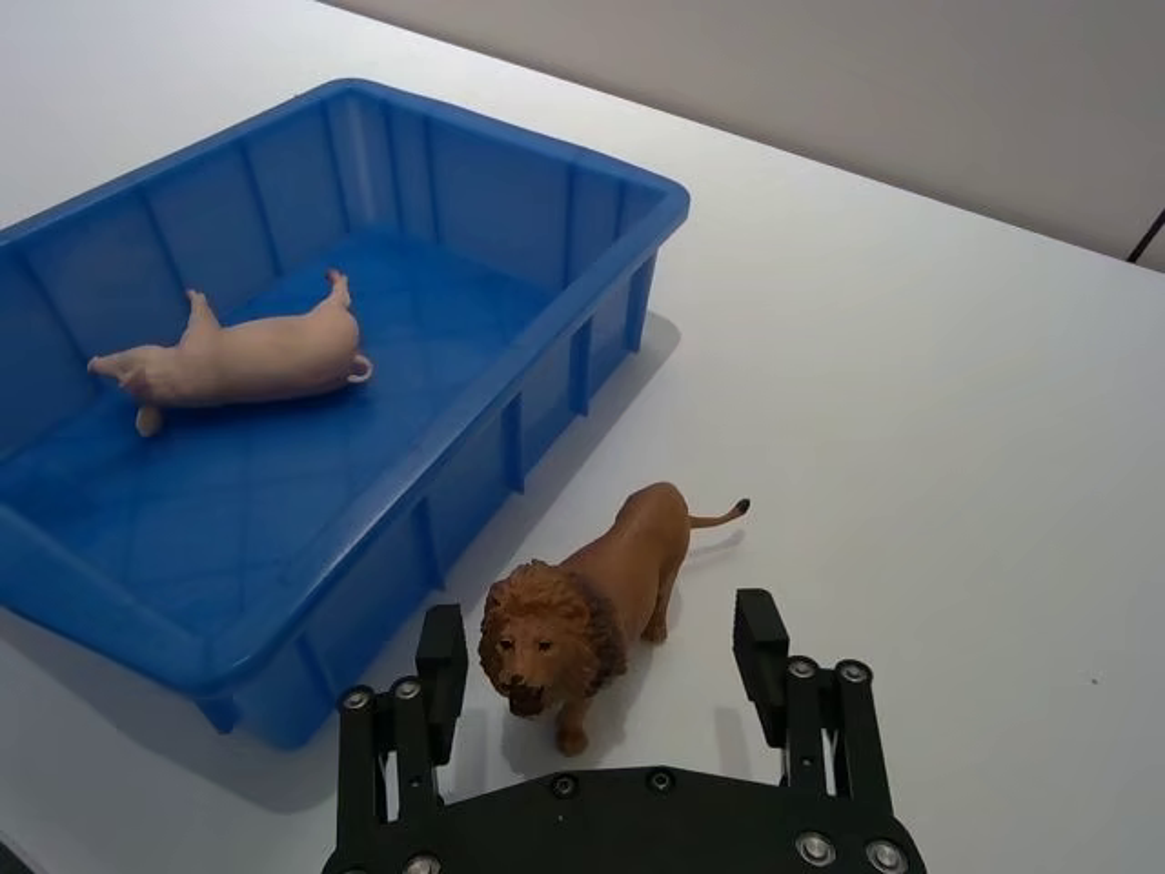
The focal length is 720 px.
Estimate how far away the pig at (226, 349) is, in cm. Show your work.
Physical span ≈ 8.7 cm
Endpoints: (110, 378), (356, 317)
Span in pixels = √((356 - 110)² + (378 - 317)²) = 253 px
Distance = focal length × physical span / span in pixels = 720 × 8.7 / 253 = 24.8 cm
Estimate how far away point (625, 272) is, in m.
0.246
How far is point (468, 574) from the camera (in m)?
0.241
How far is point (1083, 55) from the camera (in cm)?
36.5
